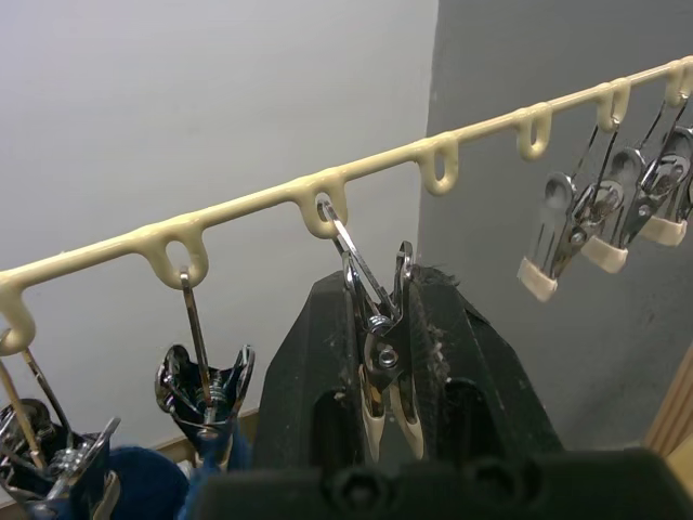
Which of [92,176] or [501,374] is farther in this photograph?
[92,176]

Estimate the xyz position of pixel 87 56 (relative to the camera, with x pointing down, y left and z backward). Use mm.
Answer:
(-285, 377, -605)

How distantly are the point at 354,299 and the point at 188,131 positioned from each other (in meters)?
0.714

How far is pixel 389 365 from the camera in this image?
9.4 centimetres

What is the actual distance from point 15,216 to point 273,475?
0.771 m

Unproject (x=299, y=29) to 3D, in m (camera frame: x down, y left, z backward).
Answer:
(-0.389, 0.086, -0.730)

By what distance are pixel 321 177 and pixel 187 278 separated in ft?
0.145

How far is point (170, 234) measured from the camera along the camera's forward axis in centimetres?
10.6

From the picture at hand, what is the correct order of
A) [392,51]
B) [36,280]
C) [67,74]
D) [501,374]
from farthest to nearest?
1. [392,51]
2. [67,74]
3. [36,280]
4. [501,374]

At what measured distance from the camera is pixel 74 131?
2.078ft

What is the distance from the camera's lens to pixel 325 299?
0.279ft

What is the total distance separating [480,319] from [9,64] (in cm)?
73.8

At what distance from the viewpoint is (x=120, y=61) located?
2.056 feet

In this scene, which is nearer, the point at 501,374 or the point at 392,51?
the point at 501,374

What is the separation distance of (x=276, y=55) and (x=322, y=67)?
0.088 metres

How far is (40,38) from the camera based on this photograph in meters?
0.572

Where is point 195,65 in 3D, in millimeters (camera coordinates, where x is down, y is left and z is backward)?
(-305, 247, -678)

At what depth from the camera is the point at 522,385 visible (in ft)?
0.214

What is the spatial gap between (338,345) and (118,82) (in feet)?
2.352

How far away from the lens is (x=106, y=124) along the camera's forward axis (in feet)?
2.135

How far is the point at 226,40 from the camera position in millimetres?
684

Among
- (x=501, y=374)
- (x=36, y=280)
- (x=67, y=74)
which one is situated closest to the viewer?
(x=501, y=374)

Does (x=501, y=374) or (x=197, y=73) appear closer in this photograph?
(x=501, y=374)
